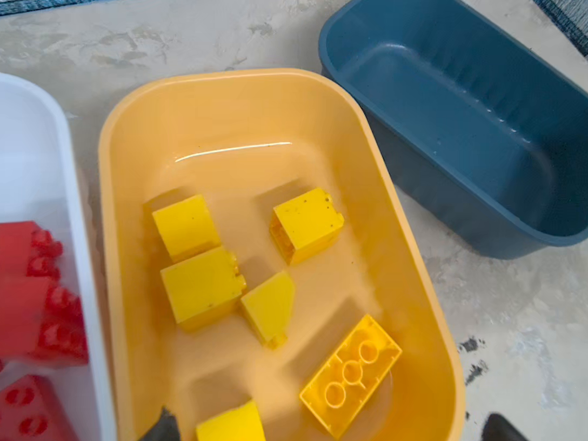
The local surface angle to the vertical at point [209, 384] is 86 deg.
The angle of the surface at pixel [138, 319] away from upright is 6 deg.
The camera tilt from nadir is 26 deg.
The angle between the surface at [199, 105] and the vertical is 8 deg.
